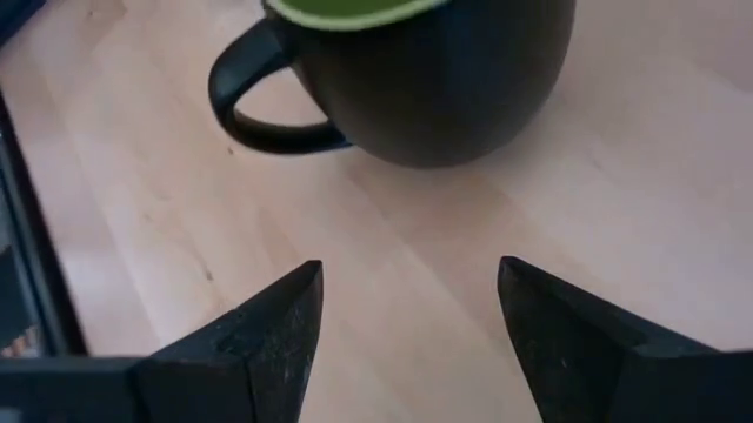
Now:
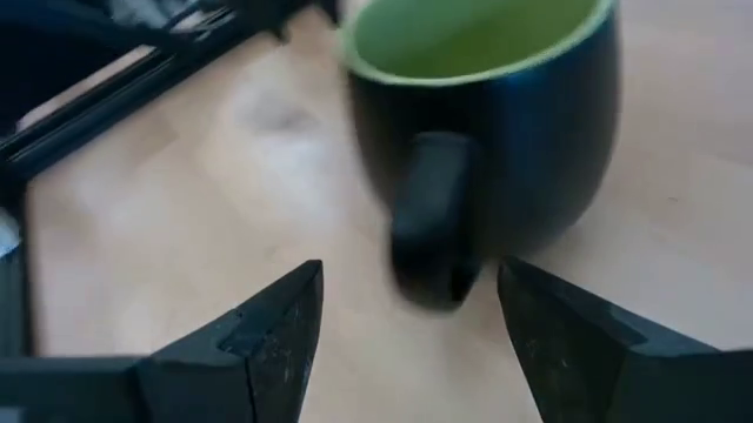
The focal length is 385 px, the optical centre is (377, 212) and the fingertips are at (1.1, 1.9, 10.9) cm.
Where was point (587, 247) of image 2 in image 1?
[528, 157]
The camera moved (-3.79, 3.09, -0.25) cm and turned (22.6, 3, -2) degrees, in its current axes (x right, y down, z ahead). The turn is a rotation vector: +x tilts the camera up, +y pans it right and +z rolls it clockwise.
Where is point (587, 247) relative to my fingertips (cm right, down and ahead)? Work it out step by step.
Same point in image 1: (528, 157)
Lens distortion: small
Corrected for the turn = (528, 157) rotated by (-22.6, -3, 2) degrees = (508, 316)
Parallax in x = 508 - 587 = -79 px
Pixels from centre = 508 - 377 = 131 px
Depth = (focal length · move right - pixels from centre · move ahead) / parallax = (385 · (-3.79) - 131 · (-0.25)) / (-79) = (-1459.15 - (-32.75)) / (-79) = -1426.4 / (-79) = 18.1 cm
Right of the camera = (x - centre x) · depth / focal length = (587 - 377) · 18.1 / 385 = 9.9 cm
Down from the camera = (y - centre y) · depth / focal length = (247 - 212) · 18.1 / 385 = 1.6 cm
Offset = (right, down, depth) - fingertips = (9.9, 1.6, 18.1) - (1.1, 1.9, 10.9) = (8.8, -0.3, 7.2) cm
Between the fingers? no
